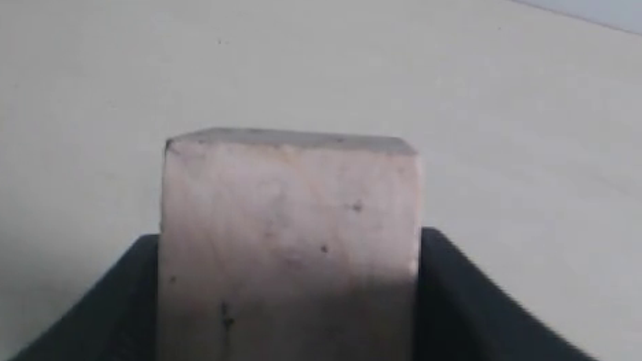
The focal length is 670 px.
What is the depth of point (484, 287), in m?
0.09
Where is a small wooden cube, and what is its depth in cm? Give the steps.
Pixel: (288, 238)
Edge pixels: (160, 266), (415, 282)
Size in the image = √((415 − 160)² + (282 − 266)²) = 256 px
Physical size ≈ 3.8 cm
Depth = focal length × physical size ÷ size in the image = 670 × 3.8 ÷ 256 = 9.9 cm
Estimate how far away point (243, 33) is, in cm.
61.7
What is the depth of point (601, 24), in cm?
58.9
